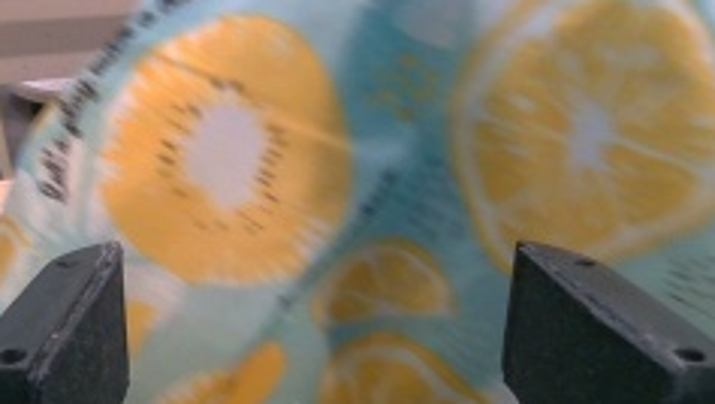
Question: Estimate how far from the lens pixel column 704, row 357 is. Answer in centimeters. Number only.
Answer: 7.4

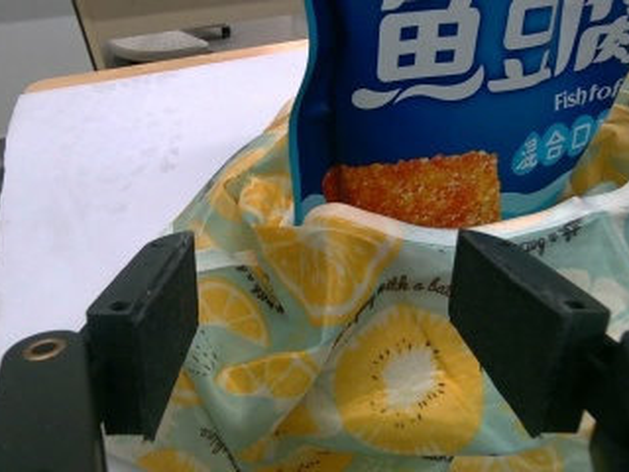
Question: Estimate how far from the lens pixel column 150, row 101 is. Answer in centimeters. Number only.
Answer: 40.2

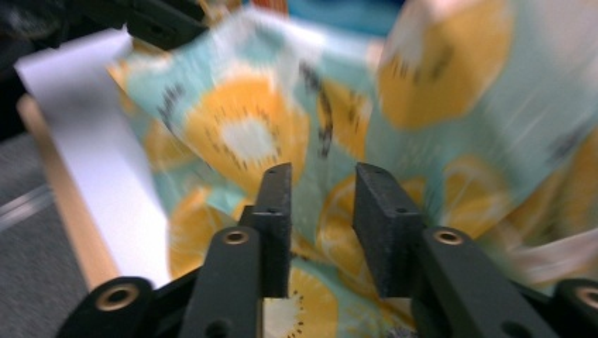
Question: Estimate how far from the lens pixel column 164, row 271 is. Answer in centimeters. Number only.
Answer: 13.4

